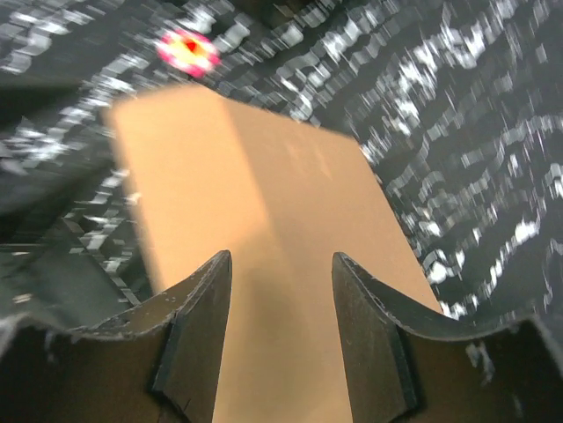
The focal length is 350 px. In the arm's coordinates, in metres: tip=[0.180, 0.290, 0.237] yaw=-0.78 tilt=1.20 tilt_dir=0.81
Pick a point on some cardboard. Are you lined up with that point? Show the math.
Cardboard: pixel (257, 184)
Where the gripper would land if lowered straight down: (283, 268)
Gap right in the picture ≈ -0.013 m
Gap up in the picture ≈ 0.046 m
Picture right, in the arm's axes = (cos(yaw), sin(yaw)) = (cos(-0.78), sin(-0.78)) = (0.711, -0.703)
Picture up, in the arm's axes = (-sin(yaw), cos(yaw)) = (0.703, 0.711)
Move = gap right * picture right + gap up * picture up = -0.013 * (0.711, -0.703) + 0.046 * (0.703, 0.711) = (0.023, 0.042) m
Target = tip + move = (0.180, 0.290) + (0.023, 0.042) = (0.203, 0.332) m
Length of the move = sqrt(0.023^2 + 0.042^2) = 0.048 m
Lined up (within 0.02 m)? 0.048 >= 0.02, so no
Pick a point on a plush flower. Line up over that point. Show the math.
Plush flower: pixel (186, 50)
Where the gripper would land if lowered straight down: (283, 268)
Gap right in the picture ≈ -0.130 m
Gap up in the picture ≈ 0.305 m
Picture right, in the arm's axes = (cos(yaw), sin(yaw)) = (cos(-0.78), sin(-0.78)) = (0.711, -0.703)
Picture up, in the arm's axes = (-sin(yaw), cos(yaw)) = (0.703, 0.711)
Move = gap right * picture right + gap up * picture up = -0.130 * (0.711, -0.703) + 0.305 * (0.703, 0.711) = (0.122, 0.308) m
Target = tip + move = (0.180, 0.290) + (0.122, 0.308) = (0.302, 0.598) m
Length of the move = sqrt(0.122^2 + 0.308^2) = 0.331 m
Lined up to begin with (within 0.02 m)? 0.331 >= 0.02, so no
